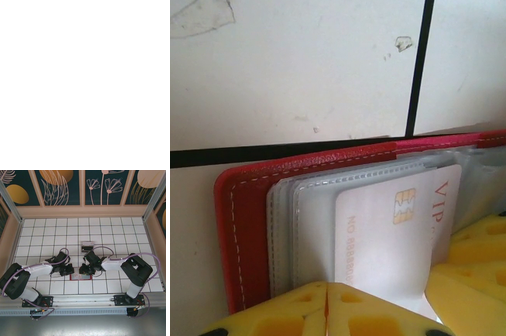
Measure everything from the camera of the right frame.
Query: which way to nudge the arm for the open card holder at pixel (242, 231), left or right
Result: Left
